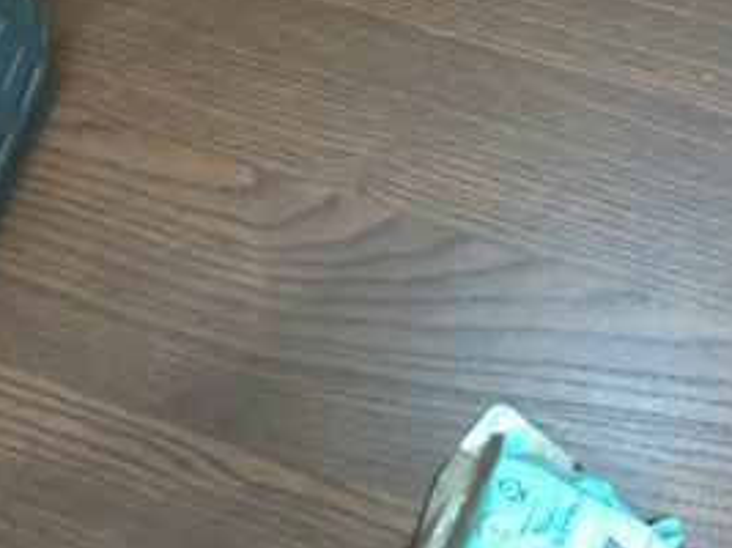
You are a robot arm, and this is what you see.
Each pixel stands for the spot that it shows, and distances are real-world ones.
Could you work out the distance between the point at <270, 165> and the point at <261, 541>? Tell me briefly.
Around 0.170 m.
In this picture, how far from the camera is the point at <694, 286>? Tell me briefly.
Roughly 0.398 m.
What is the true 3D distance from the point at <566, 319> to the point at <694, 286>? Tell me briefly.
approx 0.060 m
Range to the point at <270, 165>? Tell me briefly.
I'd say 0.418 m.
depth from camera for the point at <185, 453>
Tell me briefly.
0.396 m from the camera.
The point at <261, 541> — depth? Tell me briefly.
It's about 0.387 m away.
